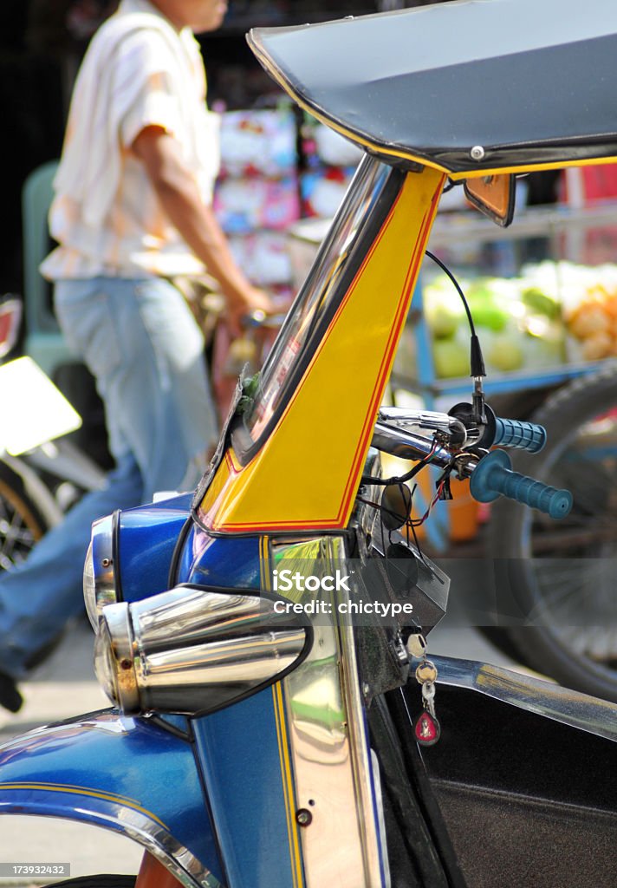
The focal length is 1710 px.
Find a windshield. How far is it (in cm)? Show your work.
Pixel: (317, 292)
Edges: (250, 436), (378, 161)
Apparent size = √((378 - 250)² + (436 - 161)²) = 303 px
Real size ≈ 39.2 cm
Distance = focal length × real size / apparent size = 1710 × 39.2 / 303 = 221.2 cm
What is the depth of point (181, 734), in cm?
228.3
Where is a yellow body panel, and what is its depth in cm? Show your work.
Pixel: (333, 392)
Edges: (263, 527), (442, 176)
Apparent size = √((442 - 263)² + (527 - 176)²) = 394 px
Real size ≈ 49.5 cm
Distance = focal length × real size / apparent size = 1710 × 49.5 / 394 = 214.8 cm
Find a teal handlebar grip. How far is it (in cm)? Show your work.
Pixel: (516, 486)
Edges: (473, 470), (571, 508)
Apparent size = √((571 - 473)² + (508 - 470)²) = 105 px
Real size ≈ 13.5 cm
Distance = focal length × real size / apparent size = 1710 × 13.5 / 105 = 219.9 cm
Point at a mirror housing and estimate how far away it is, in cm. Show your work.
Pixel: (493, 196)
Edges: (466, 179), (513, 215)
Apparent size = √((513 - 466)² + (215 - 179)²) = 59 px
Real size ≈ 7.8 cm
Distance = focal length × real size / apparent size = 1710 × 7.8 / 59 = 226.1 cm
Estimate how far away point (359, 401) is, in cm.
214.7
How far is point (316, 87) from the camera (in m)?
2.06
